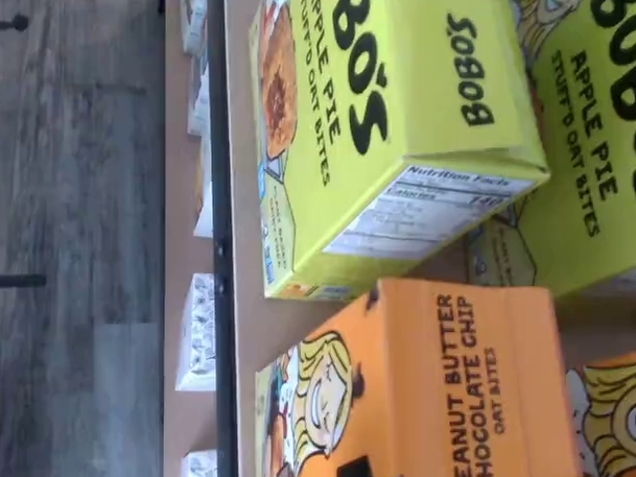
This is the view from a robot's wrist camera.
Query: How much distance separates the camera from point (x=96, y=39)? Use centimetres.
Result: approx. 115.7 cm
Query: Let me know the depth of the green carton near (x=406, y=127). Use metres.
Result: approx. 0.171 m
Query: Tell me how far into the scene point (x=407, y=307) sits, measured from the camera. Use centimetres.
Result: approx. 15.1 cm
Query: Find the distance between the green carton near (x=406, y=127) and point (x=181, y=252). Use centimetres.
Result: approx. 84.0 cm
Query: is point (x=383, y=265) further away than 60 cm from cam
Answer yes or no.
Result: no
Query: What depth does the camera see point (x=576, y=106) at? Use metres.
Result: approx. 0.266 m
